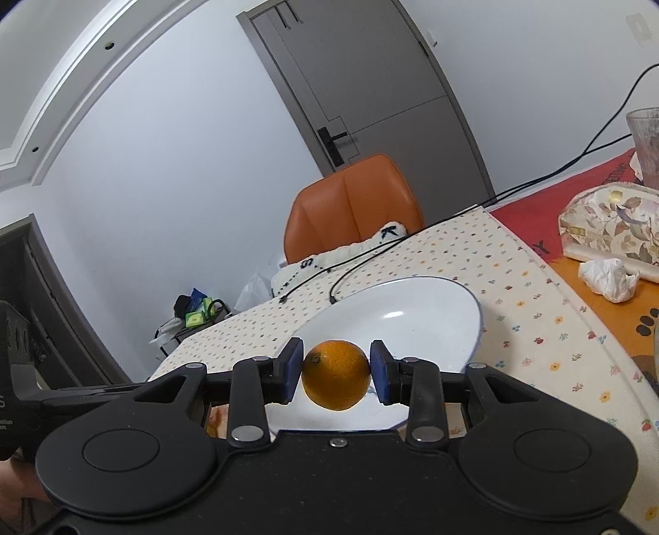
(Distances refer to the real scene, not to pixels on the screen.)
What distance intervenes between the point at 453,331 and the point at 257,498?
0.739 ft

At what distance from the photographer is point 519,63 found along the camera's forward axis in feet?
2.296

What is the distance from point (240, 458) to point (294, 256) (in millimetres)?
930

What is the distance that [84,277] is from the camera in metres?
2.053

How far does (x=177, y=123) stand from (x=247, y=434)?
2055mm

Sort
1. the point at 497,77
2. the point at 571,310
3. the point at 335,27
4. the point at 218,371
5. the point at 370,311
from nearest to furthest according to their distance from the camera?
the point at 571,310
the point at 370,311
the point at 218,371
the point at 497,77
the point at 335,27

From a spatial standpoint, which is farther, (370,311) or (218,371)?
(218,371)

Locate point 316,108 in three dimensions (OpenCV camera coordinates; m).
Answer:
(-0.118, -0.889, 1.510)

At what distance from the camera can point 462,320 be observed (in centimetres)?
23.0

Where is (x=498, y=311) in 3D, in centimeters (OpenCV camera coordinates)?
(14.6, 3.6, 25.2)

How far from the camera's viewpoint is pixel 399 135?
5.035 feet

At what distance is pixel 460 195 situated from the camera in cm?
162.7

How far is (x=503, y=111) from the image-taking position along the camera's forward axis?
1009 mm

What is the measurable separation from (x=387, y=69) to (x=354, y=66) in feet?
0.597

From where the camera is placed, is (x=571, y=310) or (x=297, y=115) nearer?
(x=571, y=310)

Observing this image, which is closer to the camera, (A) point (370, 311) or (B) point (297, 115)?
(A) point (370, 311)

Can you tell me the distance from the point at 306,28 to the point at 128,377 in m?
3.039

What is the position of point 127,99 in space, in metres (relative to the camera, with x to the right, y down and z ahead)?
(-1.467, -1.198, 1.503)

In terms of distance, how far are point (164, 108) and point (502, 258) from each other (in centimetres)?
206.1

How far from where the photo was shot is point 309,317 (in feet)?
1.468

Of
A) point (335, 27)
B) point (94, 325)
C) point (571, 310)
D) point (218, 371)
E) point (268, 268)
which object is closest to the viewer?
point (571, 310)

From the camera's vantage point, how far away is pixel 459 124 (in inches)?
58.07

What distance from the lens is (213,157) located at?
165.5cm
